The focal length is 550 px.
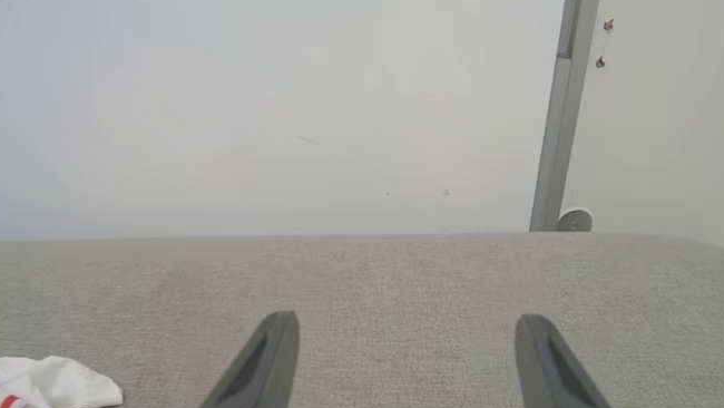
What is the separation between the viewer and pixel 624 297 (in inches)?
14.05

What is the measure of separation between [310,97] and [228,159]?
10.8 centimetres

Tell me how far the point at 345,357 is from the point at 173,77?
352 mm

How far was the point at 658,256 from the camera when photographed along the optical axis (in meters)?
0.41

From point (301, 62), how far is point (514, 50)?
7.90 inches

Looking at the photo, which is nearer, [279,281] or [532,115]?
[279,281]

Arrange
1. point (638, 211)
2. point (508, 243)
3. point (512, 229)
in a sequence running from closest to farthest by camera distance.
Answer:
point (508, 243) → point (512, 229) → point (638, 211)

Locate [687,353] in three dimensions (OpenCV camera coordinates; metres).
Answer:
(0.191, 0.088, 0.308)

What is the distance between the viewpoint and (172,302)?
35.3cm

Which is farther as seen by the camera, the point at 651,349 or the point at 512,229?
the point at 512,229

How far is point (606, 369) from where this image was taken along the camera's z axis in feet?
0.96

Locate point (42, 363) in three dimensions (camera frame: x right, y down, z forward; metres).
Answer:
(-0.150, 0.076, 0.266)

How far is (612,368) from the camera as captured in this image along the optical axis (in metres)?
0.30

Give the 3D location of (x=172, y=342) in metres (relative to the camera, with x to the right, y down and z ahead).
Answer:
(-0.106, 0.078, 0.316)

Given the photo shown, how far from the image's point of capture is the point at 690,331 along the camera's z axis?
0.33 metres

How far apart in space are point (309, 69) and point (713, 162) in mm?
498

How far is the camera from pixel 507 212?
60.4 centimetres

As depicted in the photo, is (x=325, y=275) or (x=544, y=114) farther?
(x=544, y=114)

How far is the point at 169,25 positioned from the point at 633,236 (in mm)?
440

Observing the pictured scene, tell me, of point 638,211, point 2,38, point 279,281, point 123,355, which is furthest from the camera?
point 638,211

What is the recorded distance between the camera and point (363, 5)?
505 millimetres

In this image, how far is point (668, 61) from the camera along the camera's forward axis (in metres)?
0.59

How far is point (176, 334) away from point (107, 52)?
1.050ft
